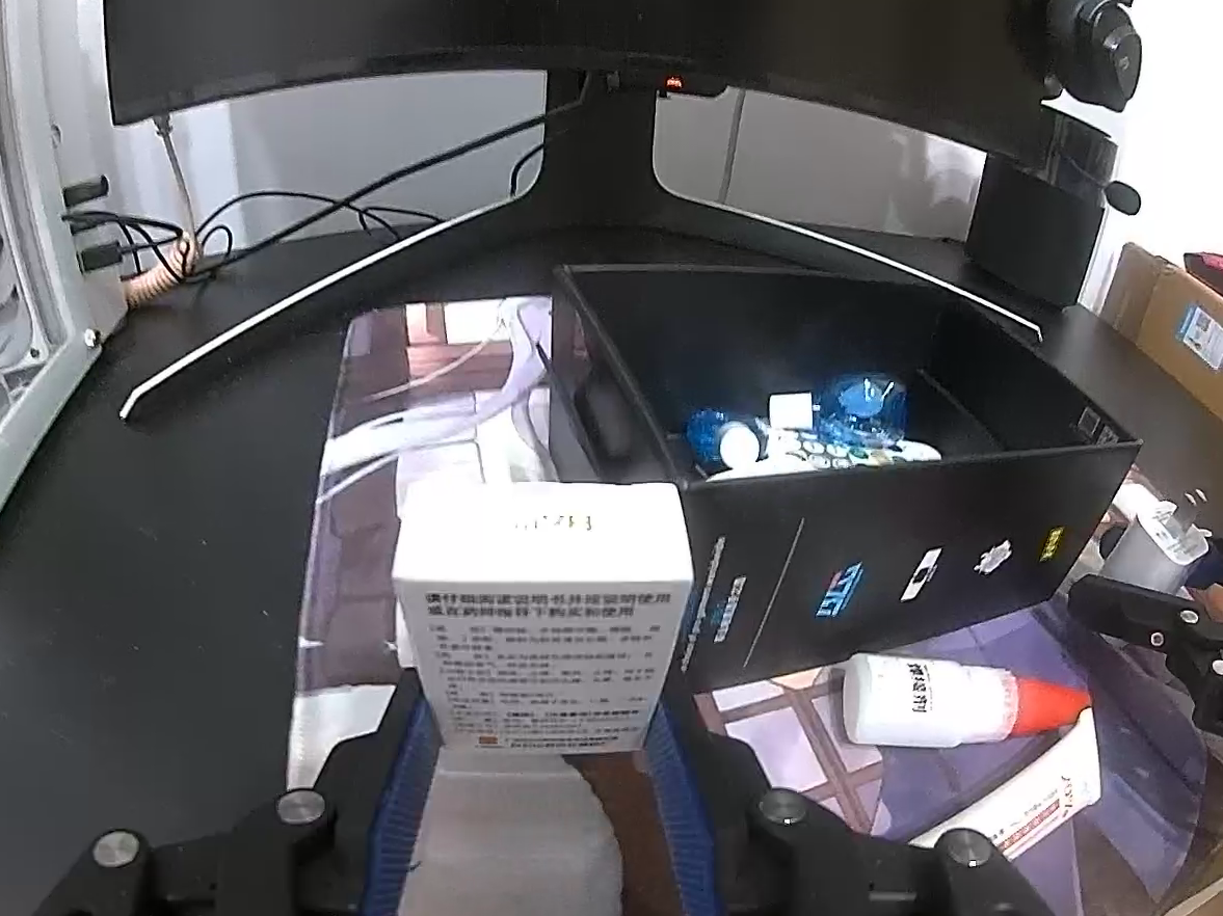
Prompt: Does the white medicine carton at x=546, y=604 exceed the width that fits between gripper fingers opened to 80 millimeters? Reply YES or NO.
Response: NO

Prompt: Is the black storage box at x=912, y=547 positioned nearer to the camera than the white medicine carton at x=546, y=604, or farther away from it? Answer with closer or farther.
Response: farther

Prompt: Toward which side of the image, left or right, must the black storage box at x=912, y=547 move to be horizontally centred?
Response: left

Prompt: The white medicine carton at x=546, y=604 stays put; if you carried the black storage box at x=912, y=547 there, would you move it right or left across the image?
Response: left

